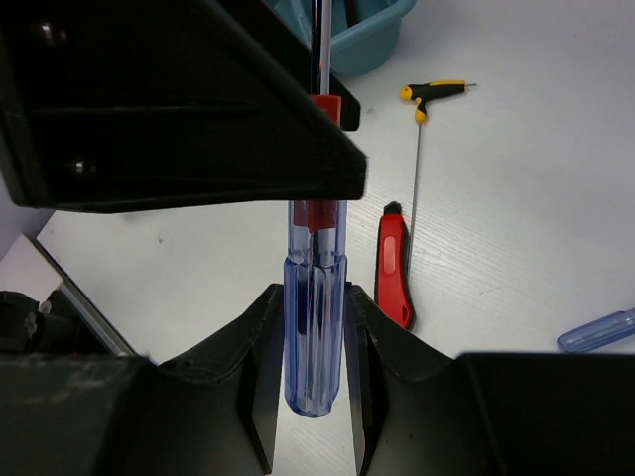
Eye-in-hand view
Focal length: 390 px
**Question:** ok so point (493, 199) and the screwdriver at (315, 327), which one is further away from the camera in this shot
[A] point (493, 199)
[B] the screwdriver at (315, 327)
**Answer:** A

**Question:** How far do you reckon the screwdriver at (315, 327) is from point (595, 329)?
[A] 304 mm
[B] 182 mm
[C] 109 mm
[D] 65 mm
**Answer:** A

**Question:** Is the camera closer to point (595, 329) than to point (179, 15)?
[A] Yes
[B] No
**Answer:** B

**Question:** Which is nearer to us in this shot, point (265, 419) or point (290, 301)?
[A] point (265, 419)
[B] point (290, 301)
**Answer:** A

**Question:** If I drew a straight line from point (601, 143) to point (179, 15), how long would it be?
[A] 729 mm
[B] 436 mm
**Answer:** B

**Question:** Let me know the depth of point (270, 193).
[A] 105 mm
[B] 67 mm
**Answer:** A

